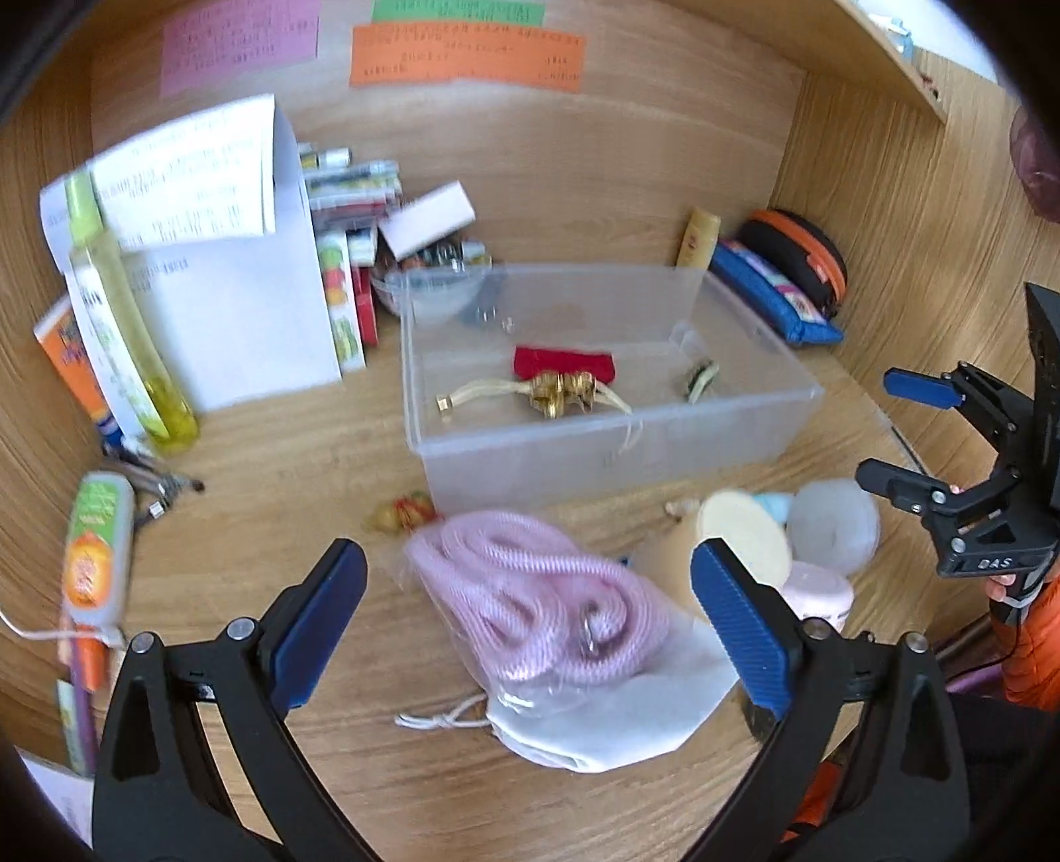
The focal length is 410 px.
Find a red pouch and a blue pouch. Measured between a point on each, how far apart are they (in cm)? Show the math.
Red pouch: at (531, 360), depth ≈ 30.9 cm
Blue pouch: at (752, 280), depth ≈ 38.6 cm
Offset in the image plane ≈ 27.4 cm
Depth offset = 38.6 - 30.9 = 7.7 cm
Straight-line distance = sqrt(offset in the image plane^2 + depth offset^2) = sqrt(27.4^2 + 7.7^2) = 28.5 cm
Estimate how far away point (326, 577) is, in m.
0.08
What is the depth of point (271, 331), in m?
0.24
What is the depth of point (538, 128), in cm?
30.9
